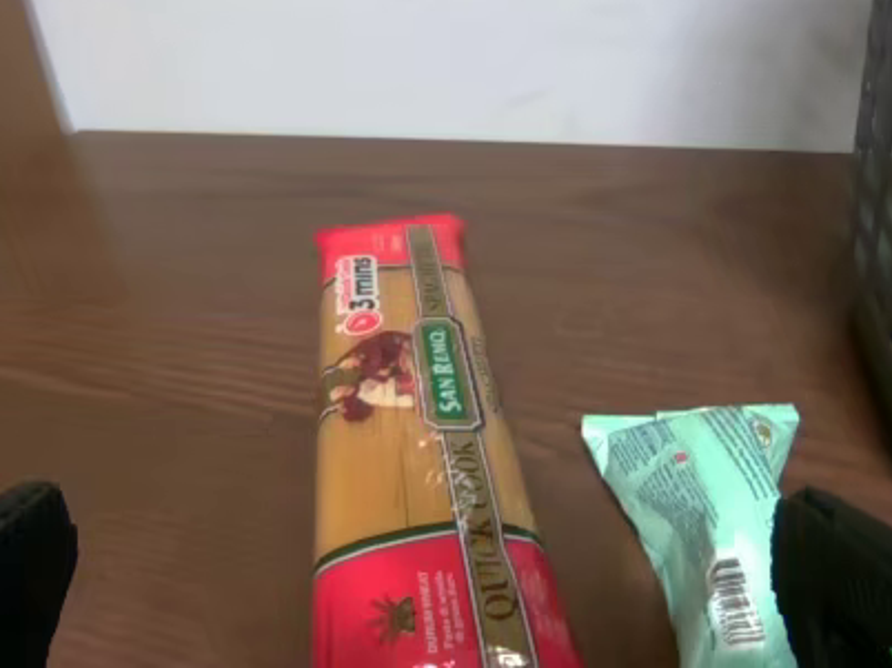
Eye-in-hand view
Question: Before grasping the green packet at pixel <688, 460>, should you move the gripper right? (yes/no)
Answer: yes

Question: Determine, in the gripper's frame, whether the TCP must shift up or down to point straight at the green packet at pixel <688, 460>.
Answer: down

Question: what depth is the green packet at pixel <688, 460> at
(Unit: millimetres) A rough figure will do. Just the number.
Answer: 261

